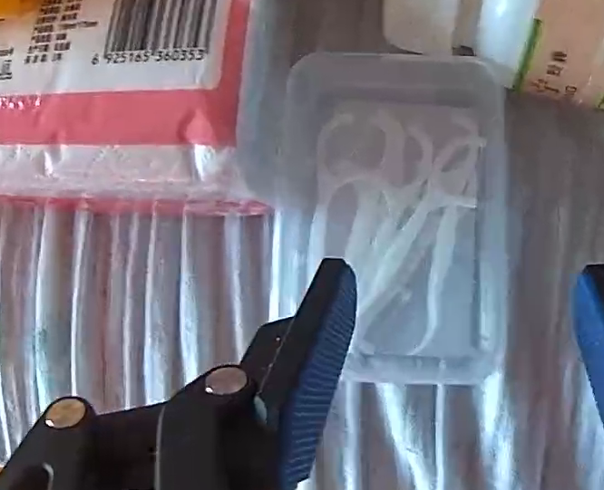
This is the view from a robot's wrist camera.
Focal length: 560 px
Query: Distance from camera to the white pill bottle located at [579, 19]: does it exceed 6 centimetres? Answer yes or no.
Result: yes
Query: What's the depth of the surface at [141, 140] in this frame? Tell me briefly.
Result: Its depth is about 12.2 centimetres.
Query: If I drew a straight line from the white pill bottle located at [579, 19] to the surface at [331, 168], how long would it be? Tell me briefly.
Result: Just about 7.6 centimetres.
